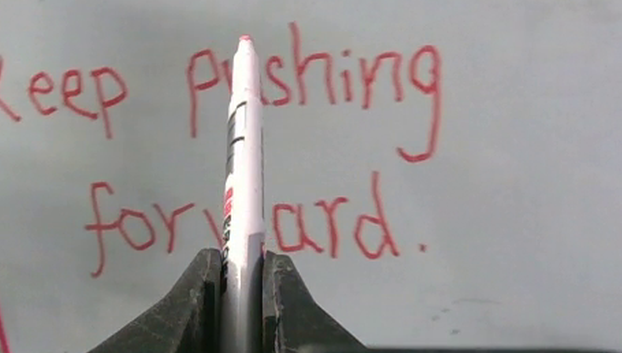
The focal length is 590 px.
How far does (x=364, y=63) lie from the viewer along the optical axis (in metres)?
0.304

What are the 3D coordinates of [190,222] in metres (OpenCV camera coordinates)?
(-0.072, 0.027, 0.348)

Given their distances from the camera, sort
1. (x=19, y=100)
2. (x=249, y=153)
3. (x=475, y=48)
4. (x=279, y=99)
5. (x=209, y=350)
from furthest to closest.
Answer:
(x=19, y=100) → (x=279, y=99) → (x=475, y=48) → (x=249, y=153) → (x=209, y=350)

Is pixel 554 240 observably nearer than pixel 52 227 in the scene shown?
Yes

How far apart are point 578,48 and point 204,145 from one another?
0.195 metres

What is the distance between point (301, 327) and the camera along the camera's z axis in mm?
94

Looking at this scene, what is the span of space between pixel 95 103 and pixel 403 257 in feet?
0.643

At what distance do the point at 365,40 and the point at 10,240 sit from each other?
0.842 ft

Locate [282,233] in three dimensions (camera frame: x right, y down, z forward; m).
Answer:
(-0.017, 0.033, 0.340)

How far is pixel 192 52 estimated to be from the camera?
0.317m

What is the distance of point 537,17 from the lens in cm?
28.4

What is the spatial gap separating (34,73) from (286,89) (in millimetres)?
149

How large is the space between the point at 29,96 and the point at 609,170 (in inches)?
12.49

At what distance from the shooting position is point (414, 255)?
329 millimetres

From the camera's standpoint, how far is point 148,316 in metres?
0.101

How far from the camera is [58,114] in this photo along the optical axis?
34.1cm

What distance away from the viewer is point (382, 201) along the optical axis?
12.75 inches

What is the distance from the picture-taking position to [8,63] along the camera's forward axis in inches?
13.26

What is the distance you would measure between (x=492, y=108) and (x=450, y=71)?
28 millimetres

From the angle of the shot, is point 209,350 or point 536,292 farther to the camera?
point 536,292

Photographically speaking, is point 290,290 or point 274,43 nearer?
point 290,290

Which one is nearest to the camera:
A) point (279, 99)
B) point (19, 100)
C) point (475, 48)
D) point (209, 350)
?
point (209, 350)

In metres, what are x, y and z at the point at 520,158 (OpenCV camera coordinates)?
(0.104, -0.009, 0.304)
